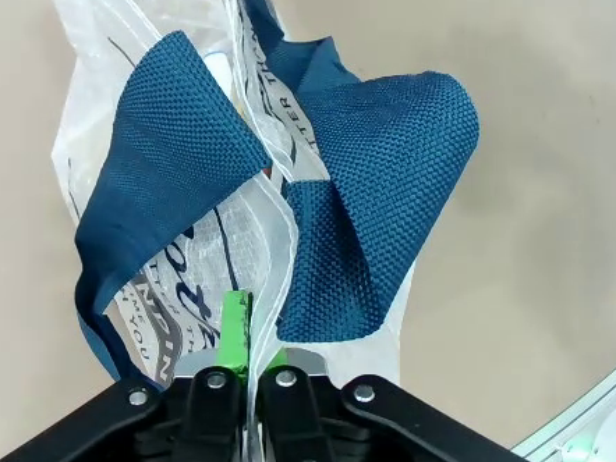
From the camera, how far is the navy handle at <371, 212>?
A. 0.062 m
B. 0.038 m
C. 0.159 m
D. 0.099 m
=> D. 0.099 m
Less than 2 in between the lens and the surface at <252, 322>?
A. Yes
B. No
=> B. No
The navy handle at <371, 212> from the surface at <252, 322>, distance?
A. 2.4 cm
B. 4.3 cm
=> B. 4.3 cm
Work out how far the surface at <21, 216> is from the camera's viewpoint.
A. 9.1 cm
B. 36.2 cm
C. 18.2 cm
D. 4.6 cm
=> B. 36.2 cm
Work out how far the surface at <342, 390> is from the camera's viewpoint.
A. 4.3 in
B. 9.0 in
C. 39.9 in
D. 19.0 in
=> A. 4.3 in
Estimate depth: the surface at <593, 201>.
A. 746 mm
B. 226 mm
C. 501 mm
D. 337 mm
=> C. 501 mm
